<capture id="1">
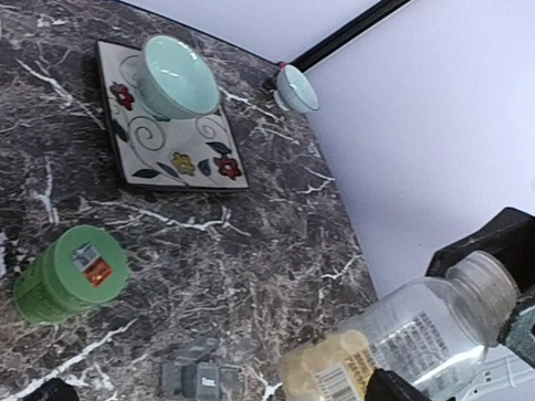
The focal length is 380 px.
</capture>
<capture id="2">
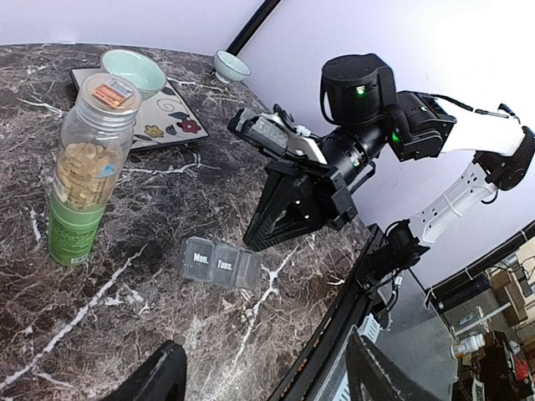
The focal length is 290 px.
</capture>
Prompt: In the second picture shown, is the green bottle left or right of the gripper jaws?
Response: left

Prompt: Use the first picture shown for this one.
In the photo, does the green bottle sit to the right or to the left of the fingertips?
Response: left

